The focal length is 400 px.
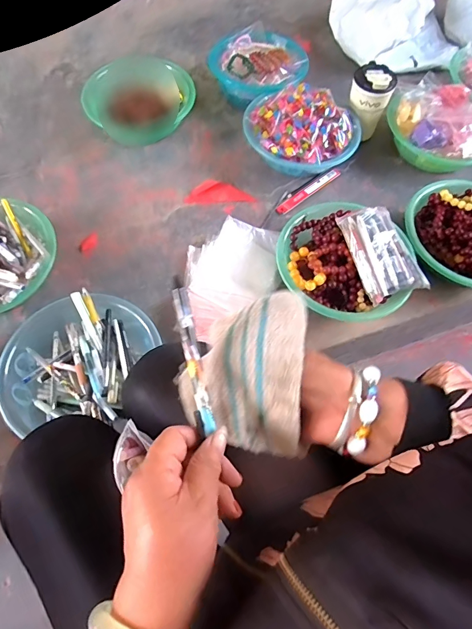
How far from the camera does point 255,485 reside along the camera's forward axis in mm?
389

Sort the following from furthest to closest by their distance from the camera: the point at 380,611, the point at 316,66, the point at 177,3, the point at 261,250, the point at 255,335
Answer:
the point at 177,3 → the point at 316,66 → the point at 261,250 → the point at 255,335 → the point at 380,611

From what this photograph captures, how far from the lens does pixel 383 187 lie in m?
0.87

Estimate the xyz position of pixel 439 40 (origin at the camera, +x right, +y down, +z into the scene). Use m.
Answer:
(0.563, -0.760, 1.096)

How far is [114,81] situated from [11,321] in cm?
54.2

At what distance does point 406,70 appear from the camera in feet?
3.48

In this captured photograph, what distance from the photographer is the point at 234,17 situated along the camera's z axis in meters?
1.13

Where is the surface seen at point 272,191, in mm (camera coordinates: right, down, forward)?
(79, -264, 850)

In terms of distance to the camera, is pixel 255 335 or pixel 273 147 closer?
pixel 255 335

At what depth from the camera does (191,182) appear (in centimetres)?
84.8

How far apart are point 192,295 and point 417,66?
35.34 inches

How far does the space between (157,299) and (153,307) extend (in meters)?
0.02

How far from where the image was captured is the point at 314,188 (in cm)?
84.1

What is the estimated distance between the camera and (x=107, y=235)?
0.77 m

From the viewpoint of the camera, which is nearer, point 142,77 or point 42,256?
point 42,256

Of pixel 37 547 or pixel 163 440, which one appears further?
pixel 37 547

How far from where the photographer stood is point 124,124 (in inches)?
33.84

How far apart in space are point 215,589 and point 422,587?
0.517 feet

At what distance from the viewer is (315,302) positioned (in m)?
0.65

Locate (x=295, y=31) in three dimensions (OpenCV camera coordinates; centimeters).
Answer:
(17.2, -82.6, 115.5)

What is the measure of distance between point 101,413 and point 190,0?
1.29 m

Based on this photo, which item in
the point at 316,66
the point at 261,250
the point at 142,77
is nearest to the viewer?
the point at 261,250

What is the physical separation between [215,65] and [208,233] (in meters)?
0.43
